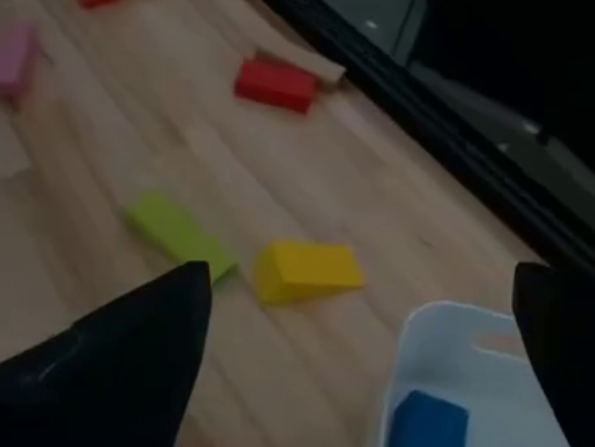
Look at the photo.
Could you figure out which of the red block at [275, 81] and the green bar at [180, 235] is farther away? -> red block
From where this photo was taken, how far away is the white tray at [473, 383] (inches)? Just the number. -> 11.1
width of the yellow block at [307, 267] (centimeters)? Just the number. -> 3.4
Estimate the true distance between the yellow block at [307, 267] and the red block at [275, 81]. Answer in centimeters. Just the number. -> 16.9
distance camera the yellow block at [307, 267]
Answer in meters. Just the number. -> 0.308
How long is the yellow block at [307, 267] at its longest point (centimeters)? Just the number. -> 6.5
